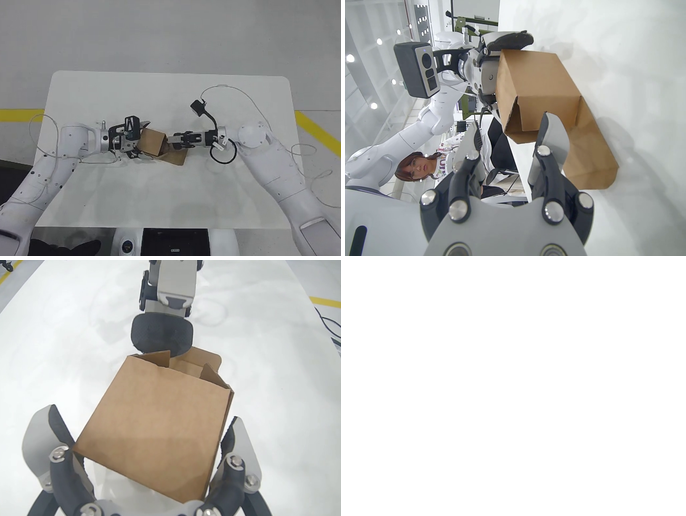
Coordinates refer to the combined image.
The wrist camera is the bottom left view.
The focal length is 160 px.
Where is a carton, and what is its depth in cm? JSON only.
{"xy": [157, 427], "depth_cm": 9.7}
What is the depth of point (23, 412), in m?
0.19
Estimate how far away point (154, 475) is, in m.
0.09
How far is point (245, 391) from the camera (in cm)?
20.3
